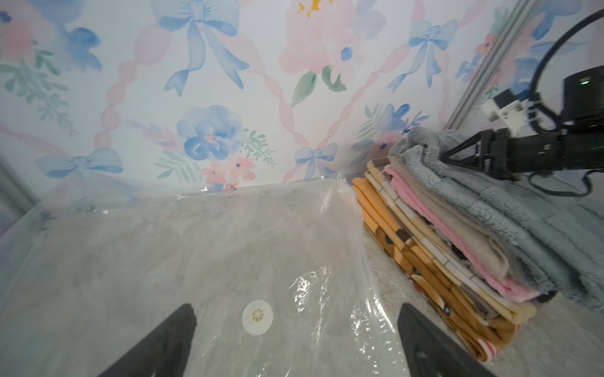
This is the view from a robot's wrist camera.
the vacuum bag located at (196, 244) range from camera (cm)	45.8
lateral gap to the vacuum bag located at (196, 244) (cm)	22.0 left
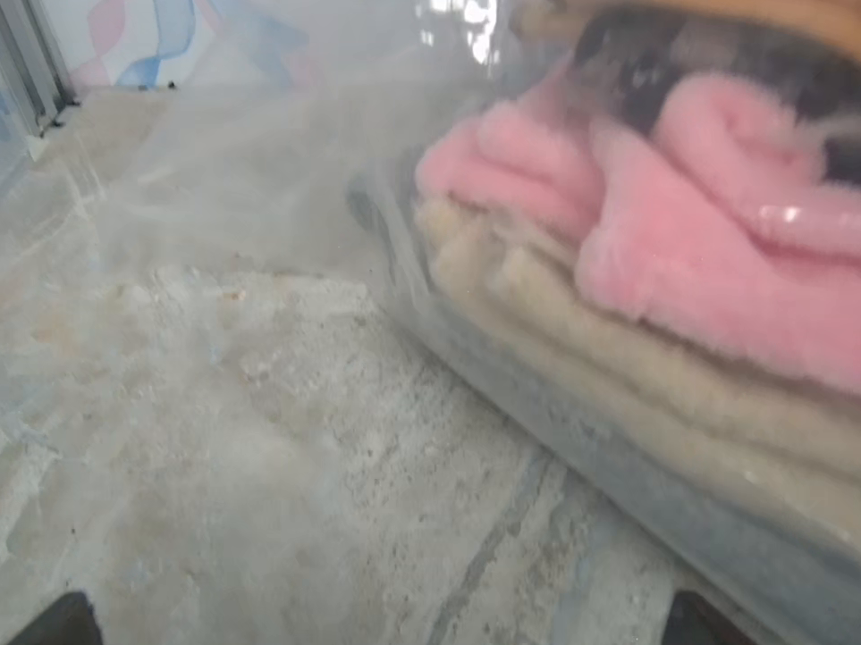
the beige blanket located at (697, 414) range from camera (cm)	13.8
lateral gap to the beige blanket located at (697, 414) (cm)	7.2 right
